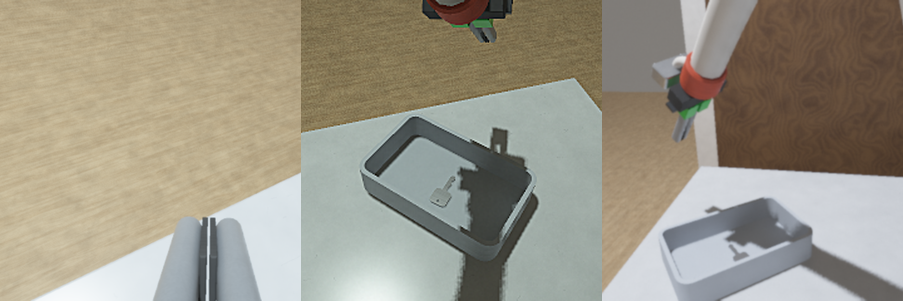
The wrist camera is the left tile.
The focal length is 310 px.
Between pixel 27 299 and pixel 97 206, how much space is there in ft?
1.077

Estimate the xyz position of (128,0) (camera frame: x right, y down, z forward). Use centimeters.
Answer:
(-12.1, -89.7, 187.1)

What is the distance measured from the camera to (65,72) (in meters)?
1.476

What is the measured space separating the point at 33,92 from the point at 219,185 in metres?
0.876

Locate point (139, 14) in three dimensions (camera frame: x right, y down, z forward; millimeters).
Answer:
(-55, -783, 1794)

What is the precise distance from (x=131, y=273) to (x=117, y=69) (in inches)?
52.72

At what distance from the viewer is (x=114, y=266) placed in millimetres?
281

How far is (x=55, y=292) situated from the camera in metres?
0.269

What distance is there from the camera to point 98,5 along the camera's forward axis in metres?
1.813

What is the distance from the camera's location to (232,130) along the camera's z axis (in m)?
1.326

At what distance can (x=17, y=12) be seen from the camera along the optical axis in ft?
5.614

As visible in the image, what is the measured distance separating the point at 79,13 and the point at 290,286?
1792 millimetres

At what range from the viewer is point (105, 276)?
10.87 inches

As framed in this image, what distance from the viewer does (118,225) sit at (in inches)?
41.69

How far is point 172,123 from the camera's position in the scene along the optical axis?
1.330 meters

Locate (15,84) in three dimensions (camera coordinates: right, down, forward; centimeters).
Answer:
(-56.6, -28.0, 141.2)
